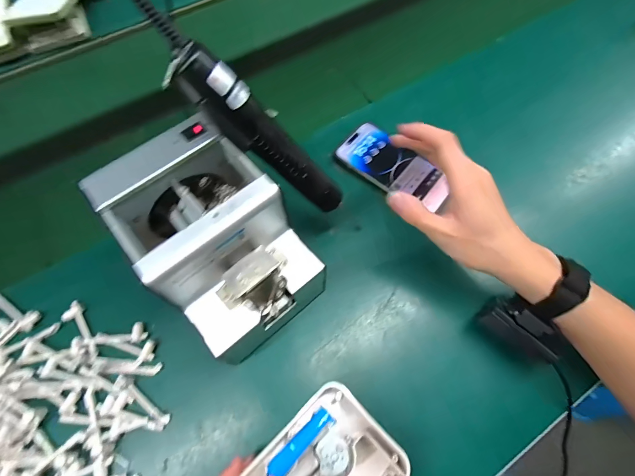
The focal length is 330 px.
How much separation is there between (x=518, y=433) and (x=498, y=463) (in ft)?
0.113

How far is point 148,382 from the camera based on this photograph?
0.341 metres

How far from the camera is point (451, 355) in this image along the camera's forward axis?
350 millimetres

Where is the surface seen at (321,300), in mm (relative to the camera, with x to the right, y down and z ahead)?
(5, 81, 421)

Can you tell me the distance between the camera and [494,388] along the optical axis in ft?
1.104

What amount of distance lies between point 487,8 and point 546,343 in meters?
0.610

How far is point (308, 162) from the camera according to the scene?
12.86 inches

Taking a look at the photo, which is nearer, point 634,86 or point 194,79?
point 194,79

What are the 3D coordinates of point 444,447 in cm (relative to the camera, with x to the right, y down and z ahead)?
(12.7, 20.9, 32.7)

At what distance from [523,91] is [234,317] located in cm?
57.3

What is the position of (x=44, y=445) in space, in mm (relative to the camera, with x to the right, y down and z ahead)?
(-262, 199, 316)

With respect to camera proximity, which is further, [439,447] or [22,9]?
[22,9]

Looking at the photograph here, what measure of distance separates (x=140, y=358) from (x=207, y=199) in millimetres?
182

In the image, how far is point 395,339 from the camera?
0.359 m

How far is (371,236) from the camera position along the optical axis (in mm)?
442

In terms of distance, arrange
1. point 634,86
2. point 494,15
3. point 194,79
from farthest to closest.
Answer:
1. point 494,15
2. point 634,86
3. point 194,79

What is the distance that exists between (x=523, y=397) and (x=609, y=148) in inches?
15.32

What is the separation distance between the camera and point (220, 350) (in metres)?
0.280

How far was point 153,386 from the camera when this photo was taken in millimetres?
340

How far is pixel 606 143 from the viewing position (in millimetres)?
479

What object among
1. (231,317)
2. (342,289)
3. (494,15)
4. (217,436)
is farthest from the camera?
(494,15)

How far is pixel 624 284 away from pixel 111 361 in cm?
72.6

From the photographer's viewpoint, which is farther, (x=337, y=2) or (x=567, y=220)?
(x=337, y=2)
